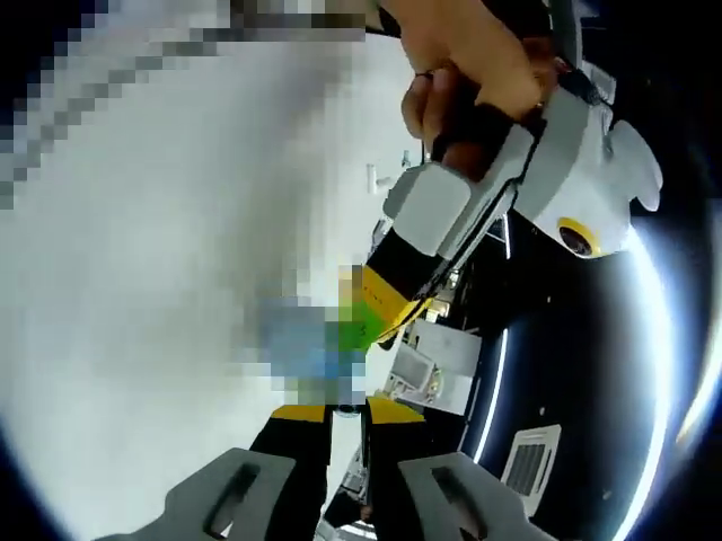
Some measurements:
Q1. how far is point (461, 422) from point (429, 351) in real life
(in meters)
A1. It comes to 1.85 m.

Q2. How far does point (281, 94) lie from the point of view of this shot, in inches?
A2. About 3 in from the camera.

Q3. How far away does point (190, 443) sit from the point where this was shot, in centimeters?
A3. Estimated at 8 cm.

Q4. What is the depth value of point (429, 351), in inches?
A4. It's roughly 195 in from the lens.

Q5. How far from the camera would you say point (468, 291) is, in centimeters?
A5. I'd say 544 cm.

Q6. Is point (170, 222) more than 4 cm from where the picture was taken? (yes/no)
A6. Yes

